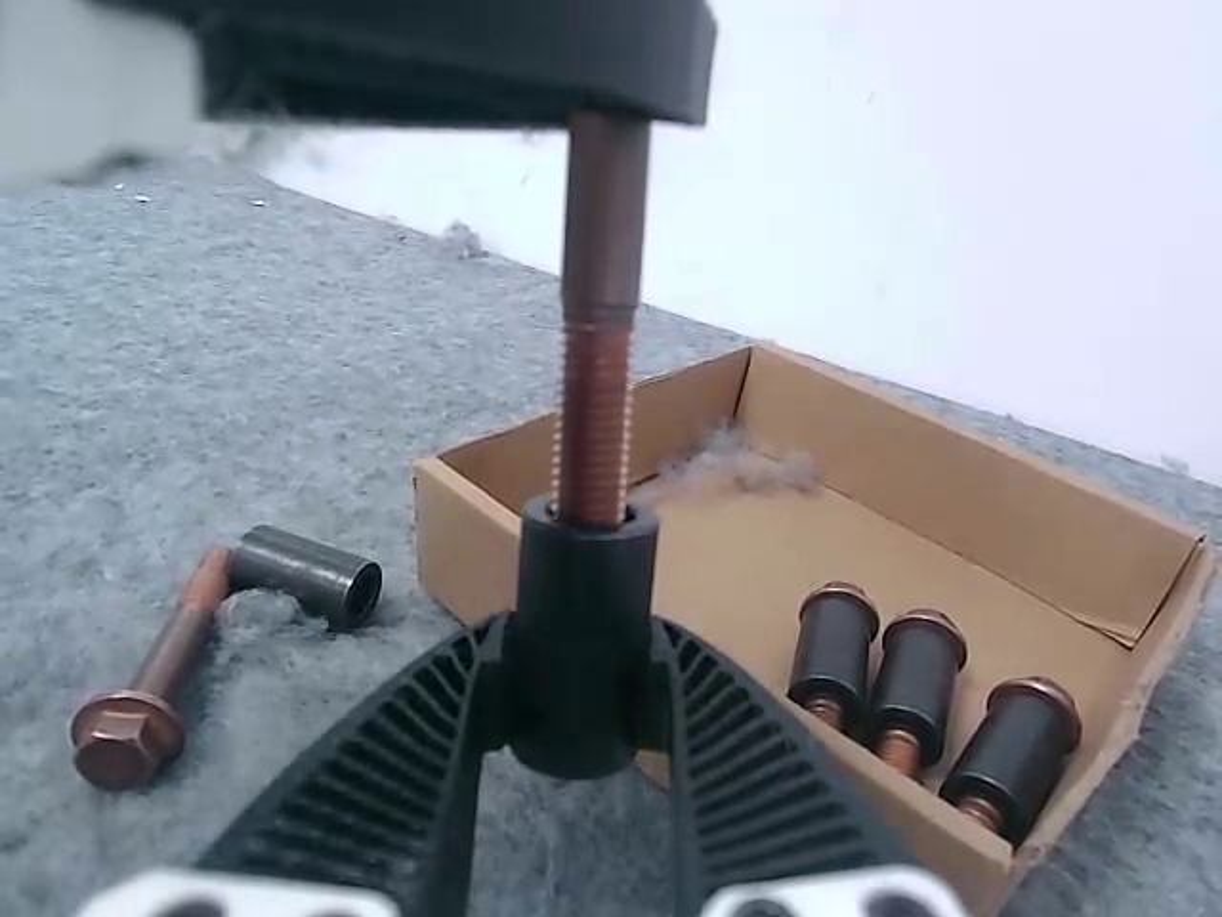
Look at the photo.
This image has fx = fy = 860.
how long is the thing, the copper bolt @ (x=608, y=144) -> 4.9 cm
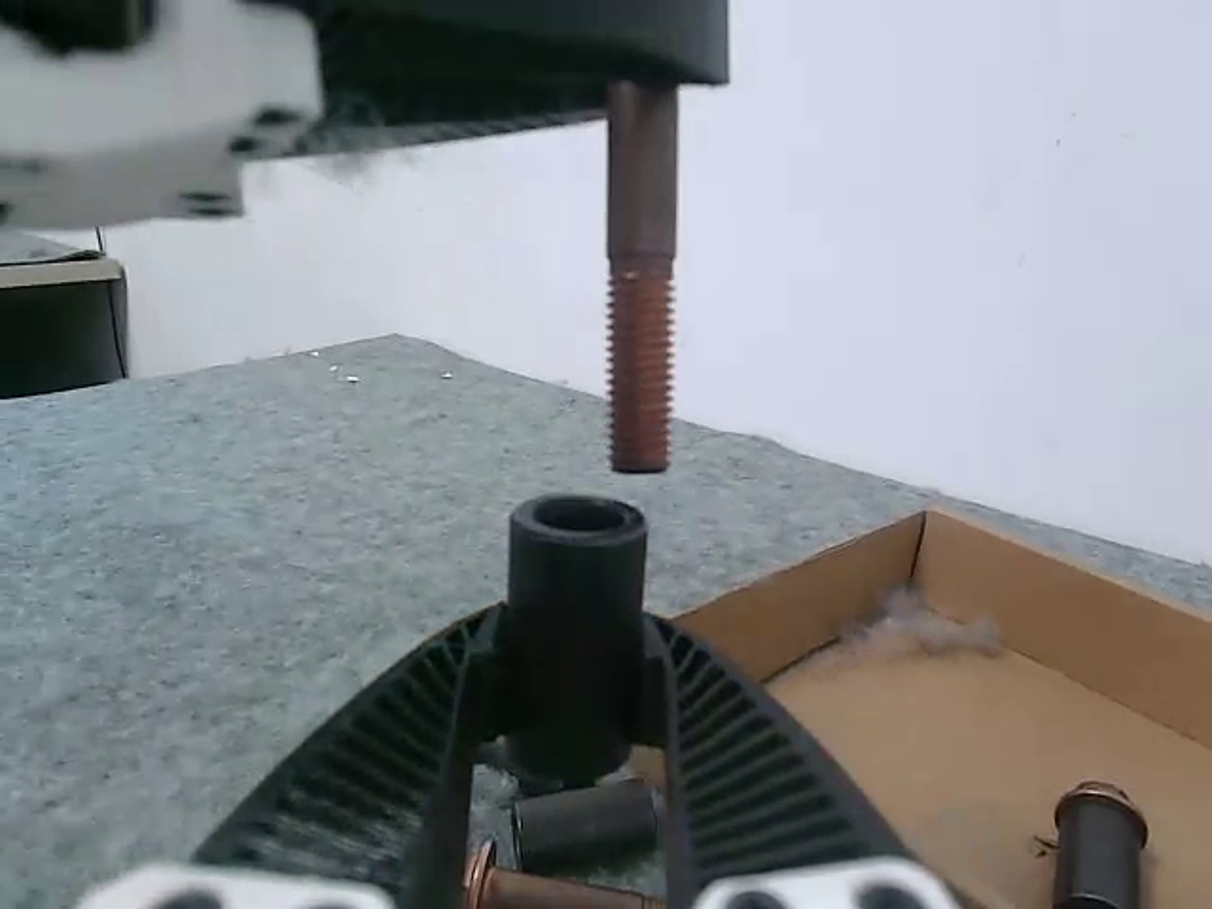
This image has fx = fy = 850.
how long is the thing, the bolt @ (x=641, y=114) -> 4.8 cm
